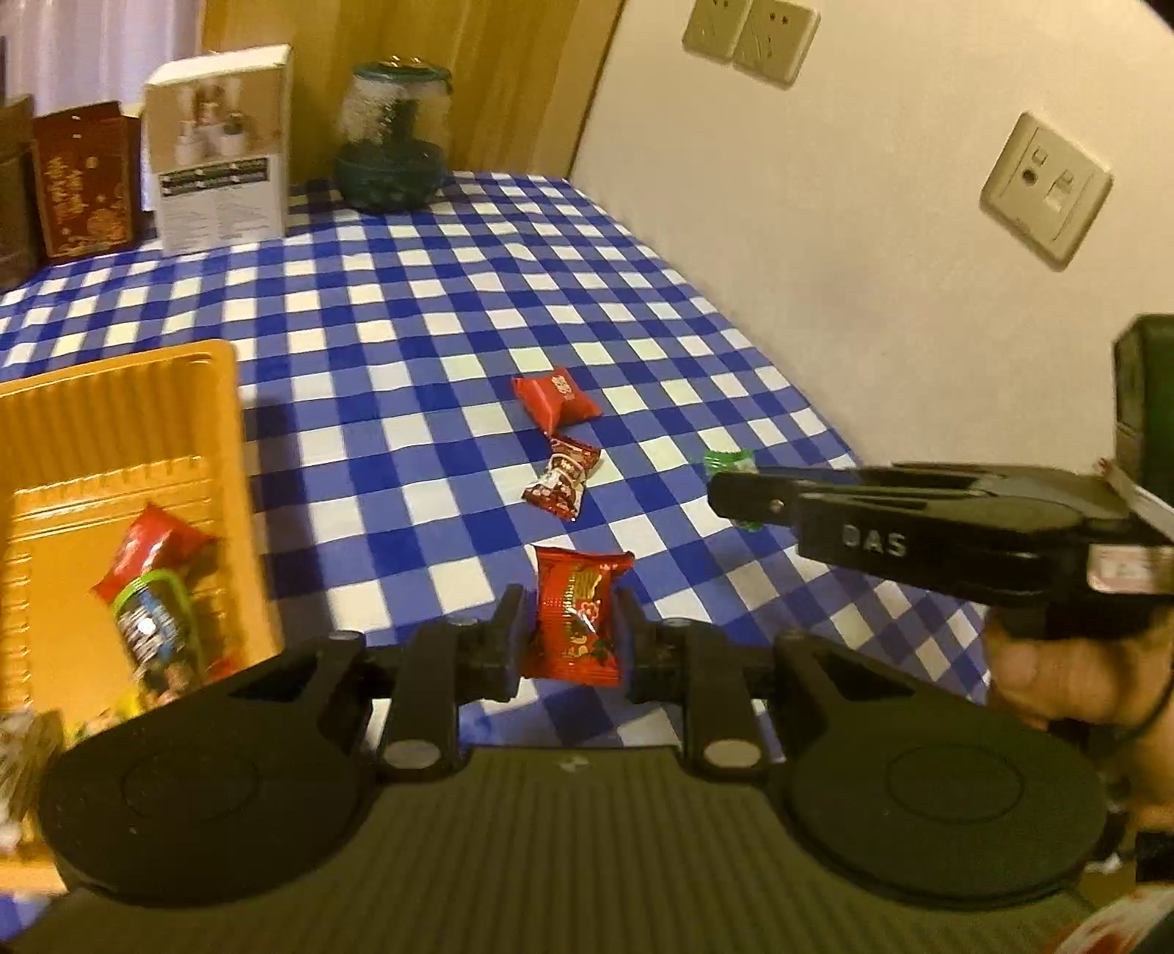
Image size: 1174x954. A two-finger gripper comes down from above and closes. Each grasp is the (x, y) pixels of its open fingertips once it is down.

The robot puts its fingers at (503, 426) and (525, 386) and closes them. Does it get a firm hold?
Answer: Yes

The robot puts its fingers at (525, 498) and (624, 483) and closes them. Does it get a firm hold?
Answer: No

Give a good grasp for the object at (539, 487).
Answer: [[506, 439], [601, 431]]

